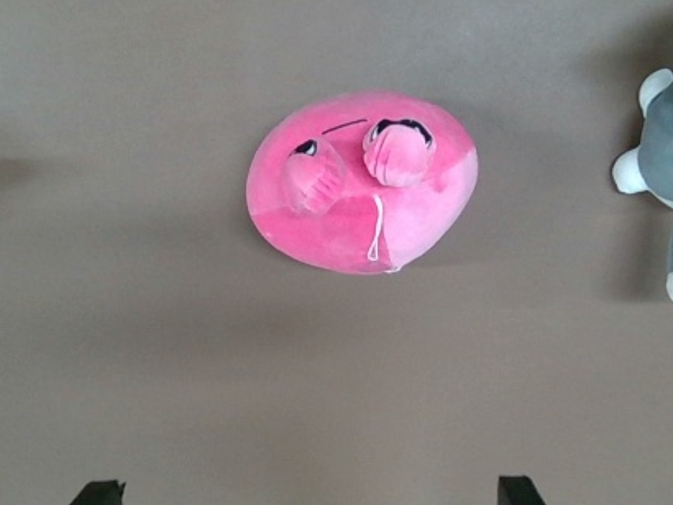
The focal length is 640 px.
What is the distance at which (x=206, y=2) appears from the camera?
0.571 m

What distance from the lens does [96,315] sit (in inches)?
25.42

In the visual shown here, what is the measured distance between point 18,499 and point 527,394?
1.842 ft

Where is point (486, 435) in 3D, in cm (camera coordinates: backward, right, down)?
(-64.8, 15.5, 18.9)

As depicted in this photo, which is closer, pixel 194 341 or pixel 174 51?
pixel 174 51

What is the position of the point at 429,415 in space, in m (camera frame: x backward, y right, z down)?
(-0.647, 0.095, 0.167)

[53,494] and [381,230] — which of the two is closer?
[381,230]

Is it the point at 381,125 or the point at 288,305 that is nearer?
the point at 381,125

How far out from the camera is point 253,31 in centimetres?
57.4

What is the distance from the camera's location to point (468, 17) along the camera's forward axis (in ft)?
1.833

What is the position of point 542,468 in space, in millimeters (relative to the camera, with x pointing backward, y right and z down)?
(-653, 215, 225)

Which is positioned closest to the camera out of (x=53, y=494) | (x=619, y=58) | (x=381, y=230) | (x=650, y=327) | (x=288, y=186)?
(x=288, y=186)

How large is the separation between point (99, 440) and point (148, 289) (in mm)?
180

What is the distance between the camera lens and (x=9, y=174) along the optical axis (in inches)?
24.35

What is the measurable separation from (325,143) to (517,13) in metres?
0.245

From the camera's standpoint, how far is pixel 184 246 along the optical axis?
0.623 metres

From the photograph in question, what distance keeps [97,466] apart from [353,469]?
275 mm

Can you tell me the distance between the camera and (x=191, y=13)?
0.574 m

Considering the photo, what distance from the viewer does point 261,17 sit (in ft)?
1.872

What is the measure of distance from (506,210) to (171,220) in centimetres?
32.0

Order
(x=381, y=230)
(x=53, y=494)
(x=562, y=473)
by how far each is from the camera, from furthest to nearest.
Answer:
(x=53, y=494) → (x=562, y=473) → (x=381, y=230)

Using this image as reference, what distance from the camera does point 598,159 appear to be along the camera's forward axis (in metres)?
0.579

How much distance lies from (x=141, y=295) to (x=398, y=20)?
1.181 feet
